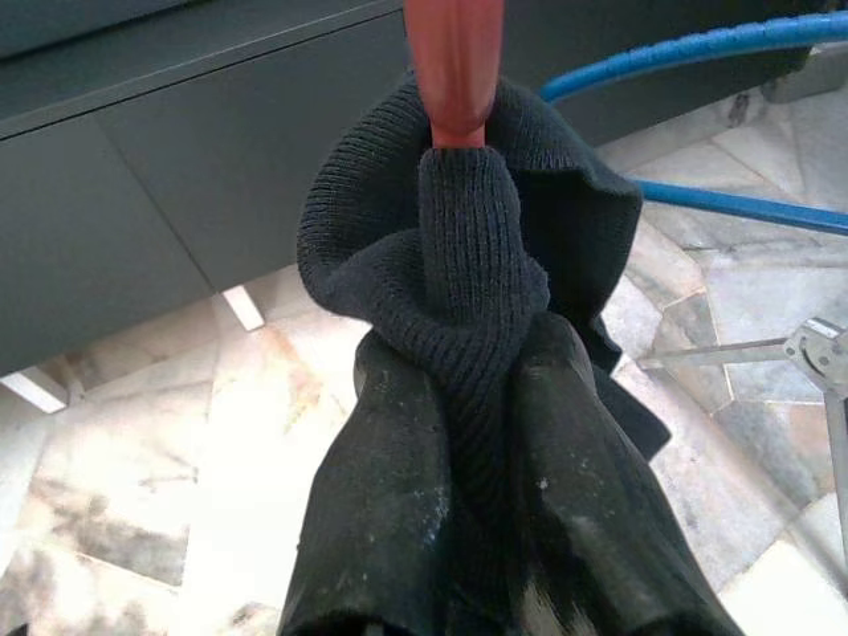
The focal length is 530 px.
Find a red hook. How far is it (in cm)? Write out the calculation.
Position in the image: (453, 60)
Edges: (416, 74), (498, 74)
Apparent size = 498 - 416 = 82 px
True size ≈ 1.0 cm
Distance = focal length · true size / apparent size = 530 · 1.0 / 82 = 6.5 cm
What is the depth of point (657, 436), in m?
0.125
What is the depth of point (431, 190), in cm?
7.4
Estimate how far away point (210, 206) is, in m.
0.666
